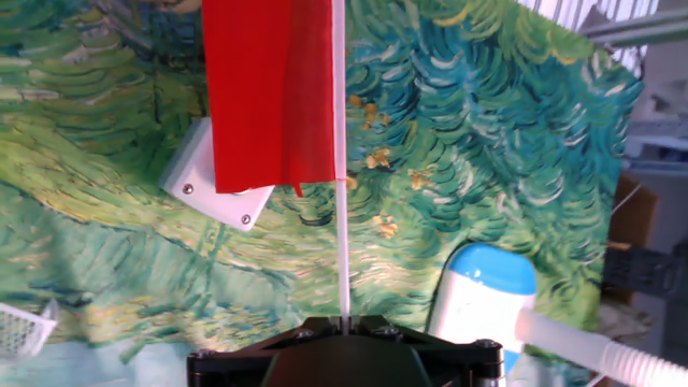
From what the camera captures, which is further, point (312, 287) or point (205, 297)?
point (312, 287)

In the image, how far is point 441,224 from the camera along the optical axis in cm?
59.9

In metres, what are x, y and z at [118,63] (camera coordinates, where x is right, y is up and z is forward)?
(-0.190, 0.113, 0.404)

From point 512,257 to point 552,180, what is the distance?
13.5 cm

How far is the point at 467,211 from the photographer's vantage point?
0.619m

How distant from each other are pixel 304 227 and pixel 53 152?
233mm

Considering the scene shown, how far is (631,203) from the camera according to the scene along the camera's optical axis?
5.968 feet

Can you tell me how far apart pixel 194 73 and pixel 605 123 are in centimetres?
61.1

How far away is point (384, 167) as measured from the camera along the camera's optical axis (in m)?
0.549

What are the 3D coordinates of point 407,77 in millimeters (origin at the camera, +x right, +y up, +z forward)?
(68, 139, 553)

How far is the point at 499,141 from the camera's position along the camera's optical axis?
0.636 meters

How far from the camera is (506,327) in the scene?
63.6 centimetres

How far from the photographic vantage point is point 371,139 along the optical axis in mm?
537

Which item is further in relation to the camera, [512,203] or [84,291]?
[512,203]

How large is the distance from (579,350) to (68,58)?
0.595 m

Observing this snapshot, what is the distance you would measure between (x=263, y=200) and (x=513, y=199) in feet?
1.268

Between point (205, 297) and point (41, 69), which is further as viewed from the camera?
point (205, 297)

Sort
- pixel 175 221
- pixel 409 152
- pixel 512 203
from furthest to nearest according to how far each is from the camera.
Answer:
pixel 512 203
pixel 409 152
pixel 175 221

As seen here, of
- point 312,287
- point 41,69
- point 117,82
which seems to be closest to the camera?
point 41,69

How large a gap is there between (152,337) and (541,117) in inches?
21.72

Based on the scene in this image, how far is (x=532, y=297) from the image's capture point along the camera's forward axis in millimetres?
660

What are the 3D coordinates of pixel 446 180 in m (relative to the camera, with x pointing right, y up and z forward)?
(0.121, 0.025, 0.599)

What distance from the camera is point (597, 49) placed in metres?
0.711
